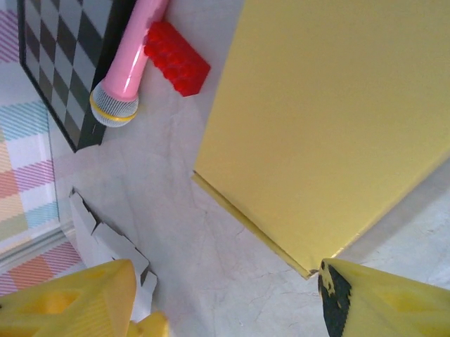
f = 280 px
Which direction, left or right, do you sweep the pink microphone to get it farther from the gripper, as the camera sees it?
left
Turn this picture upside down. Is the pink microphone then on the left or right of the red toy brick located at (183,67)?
right
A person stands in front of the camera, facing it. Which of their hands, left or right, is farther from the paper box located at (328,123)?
right
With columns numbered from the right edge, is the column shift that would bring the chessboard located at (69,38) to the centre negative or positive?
negative
